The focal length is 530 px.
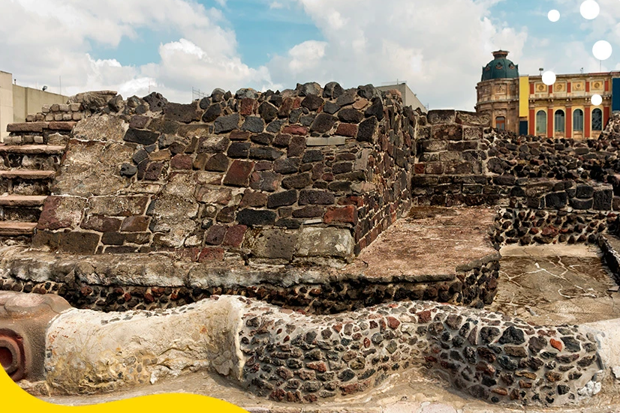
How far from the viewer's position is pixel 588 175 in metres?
8.62

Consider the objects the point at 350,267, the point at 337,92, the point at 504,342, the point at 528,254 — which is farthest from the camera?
the point at 528,254

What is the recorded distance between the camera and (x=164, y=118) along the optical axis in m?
5.97

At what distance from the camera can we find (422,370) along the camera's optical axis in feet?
11.2

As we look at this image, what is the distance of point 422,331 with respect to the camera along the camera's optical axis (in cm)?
344

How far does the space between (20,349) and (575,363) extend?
137 inches

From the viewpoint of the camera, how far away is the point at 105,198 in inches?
218

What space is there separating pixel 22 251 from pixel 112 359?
248cm

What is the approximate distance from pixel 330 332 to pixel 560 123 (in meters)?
42.4

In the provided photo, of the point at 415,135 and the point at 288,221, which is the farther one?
the point at 415,135

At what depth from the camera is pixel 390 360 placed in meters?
3.37

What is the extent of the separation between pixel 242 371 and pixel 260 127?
291 cm

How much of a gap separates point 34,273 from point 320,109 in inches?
128

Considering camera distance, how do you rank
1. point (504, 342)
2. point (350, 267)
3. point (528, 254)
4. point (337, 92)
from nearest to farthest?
1. point (504, 342)
2. point (350, 267)
3. point (337, 92)
4. point (528, 254)

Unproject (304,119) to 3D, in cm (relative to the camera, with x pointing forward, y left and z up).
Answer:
(556, 6, 91)

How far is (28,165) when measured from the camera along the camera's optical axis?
247 inches

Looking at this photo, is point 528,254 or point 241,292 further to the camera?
point 528,254

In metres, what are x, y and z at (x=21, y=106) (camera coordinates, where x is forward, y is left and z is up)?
(12.28, 6.69, 2.31)

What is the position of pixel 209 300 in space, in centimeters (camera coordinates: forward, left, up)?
(388, 74, -69)

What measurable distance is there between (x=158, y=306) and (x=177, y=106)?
2363 mm

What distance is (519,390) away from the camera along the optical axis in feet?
10.0

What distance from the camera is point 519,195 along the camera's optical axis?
8126 mm
